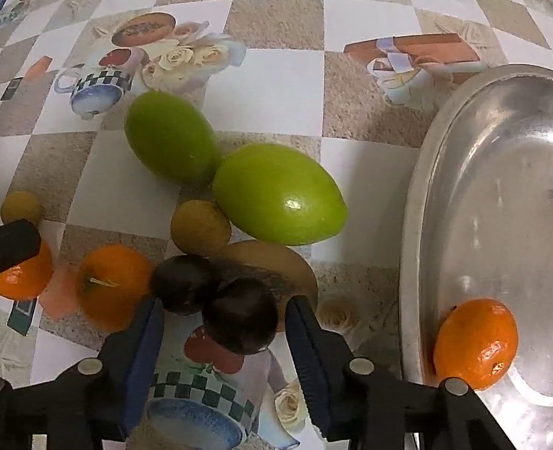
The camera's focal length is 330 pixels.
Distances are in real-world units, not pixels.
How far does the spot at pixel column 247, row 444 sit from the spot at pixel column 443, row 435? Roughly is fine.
approx. 90 mm
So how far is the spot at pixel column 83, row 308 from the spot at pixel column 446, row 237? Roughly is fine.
approx. 158 mm
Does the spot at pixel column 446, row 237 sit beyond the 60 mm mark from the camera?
yes
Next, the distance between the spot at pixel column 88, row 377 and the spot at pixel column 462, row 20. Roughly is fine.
approx. 288 mm
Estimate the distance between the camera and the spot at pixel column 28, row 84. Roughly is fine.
approx. 202 mm
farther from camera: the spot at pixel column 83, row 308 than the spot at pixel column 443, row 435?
yes
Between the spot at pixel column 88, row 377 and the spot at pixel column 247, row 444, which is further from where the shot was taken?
the spot at pixel column 247, row 444
